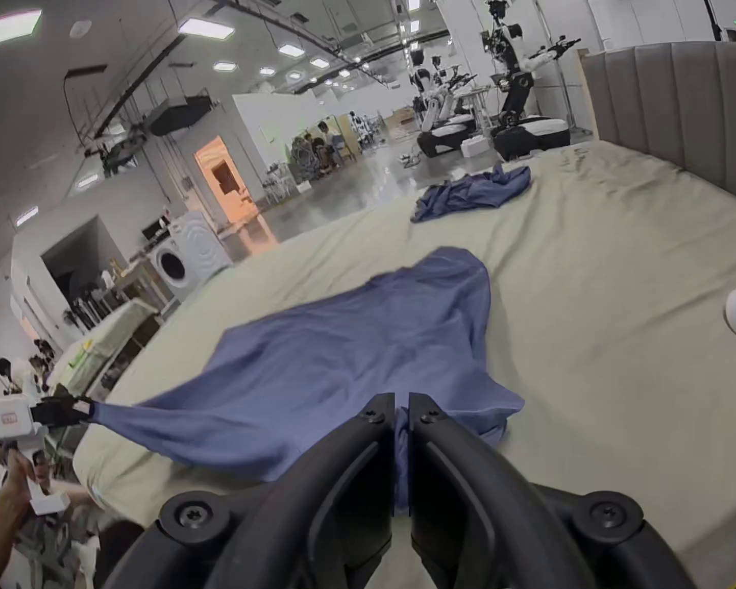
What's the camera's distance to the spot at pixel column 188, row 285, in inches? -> Its depth is about 108.3 inches.
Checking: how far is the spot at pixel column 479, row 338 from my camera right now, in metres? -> Estimated at 0.347 metres.
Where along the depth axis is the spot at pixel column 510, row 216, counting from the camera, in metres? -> Looks like 0.589 metres.
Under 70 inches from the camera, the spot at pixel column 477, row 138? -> no
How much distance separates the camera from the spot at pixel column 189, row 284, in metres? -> Its depth is about 2.749 metres.
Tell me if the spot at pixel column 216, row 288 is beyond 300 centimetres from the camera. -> no
